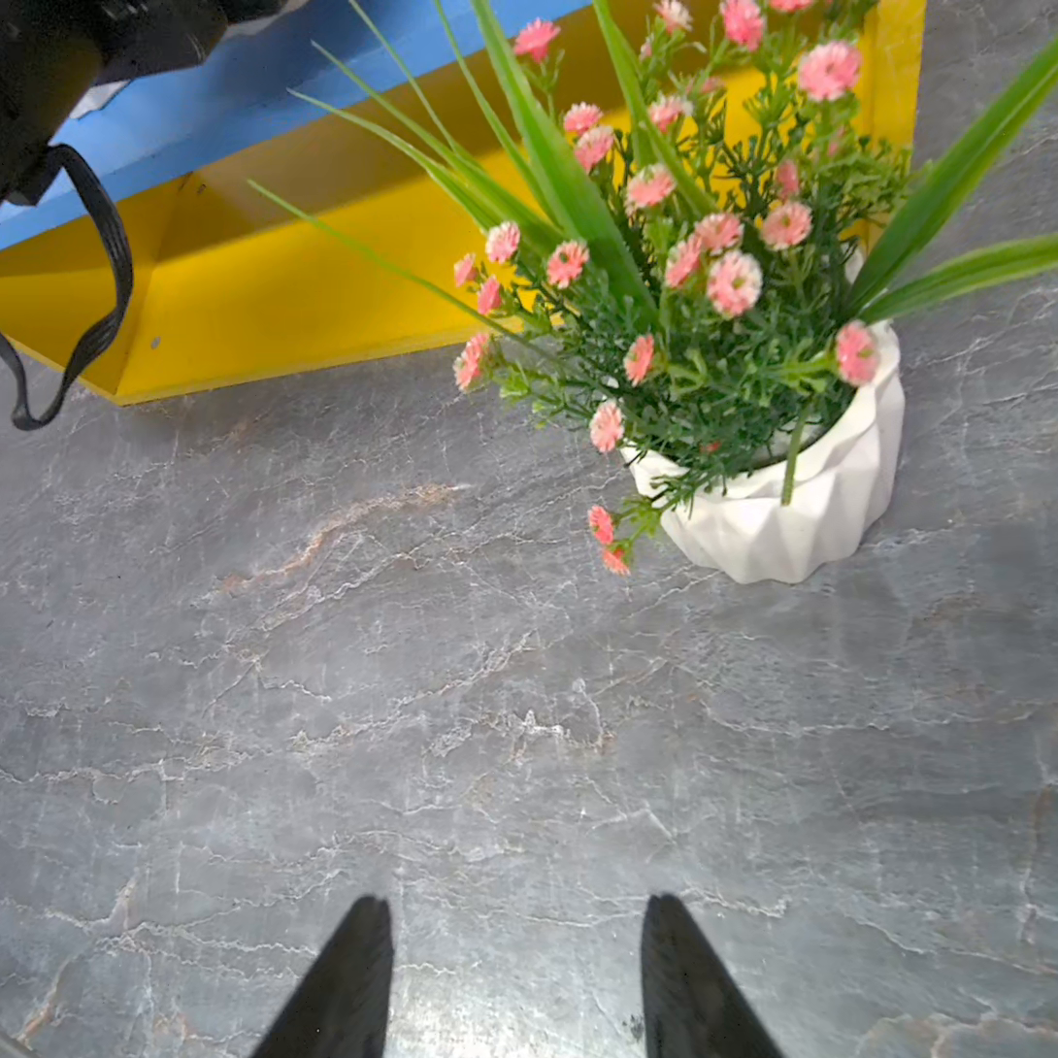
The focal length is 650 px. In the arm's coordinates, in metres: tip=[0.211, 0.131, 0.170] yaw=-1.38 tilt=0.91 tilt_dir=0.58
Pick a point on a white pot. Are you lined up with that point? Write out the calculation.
White pot: at (747, 536)
Going straight down, the gripper lands at: (712, 877)
Gap right in the image ≈ 0.030 m
Gap up in the image ≈ 0.095 m
Image right, in the arm's axes = (cos(yaw), sin(yaw)) = (cos(-1.38), sin(-1.38)) = (0.190, -0.982)
Image up, in the arm's axes = (-sin(yaw), cos(yaw)) = (0.982, 0.190)
Move = gap right * image right + gap up * image up = 0.030 * (0.190, -0.982) + 0.095 * (0.982, 0.190) = (0.099, -0.011) m
New position = tip + move = (0.211, 0.131) + (0.099, -0.011) = (0.310, 0.120) m
Distance to move = sqrt(0.099^2 + (-0.011)^2) = 0.100 m
Lined up (within 0.02 m)? 0.100 >= 0.02, so no
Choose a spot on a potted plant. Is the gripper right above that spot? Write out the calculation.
Potted plant: at (689, 293)
Going straight down, the gripper lands at: (712, 877)
Gap right in the image ≈ 0.031 m, after correcting for the viewing angle (in raw pixels, the point is left of the landing spot)
Gap up in the image ≈ 0.110 m
Image right, in the arm's axes = (cos(yaw), sin(yaw)) = (cos(-1.38), sin(-1.38)) = (0.190, -0.982)
Image up, in the arm's axes = (-sin(yaw), cos(yaw)) = (0.982, 0.190)
Move = gap right * image right + gap up * image up = 0.031 * (0.190, -0.982) + 0.110 * (0.982, 0.190) = (0.114, -0.010) m
New position = tip + move = (0.211, 0.131) + (0.114, -0.010) = (0.325, 0.121) m
Distance to move = sqrt(0.114^2 + (-0.010)^2) = 0.114 m
Lined up (within 0.02 m)? 0.114 >= 0.02, so no
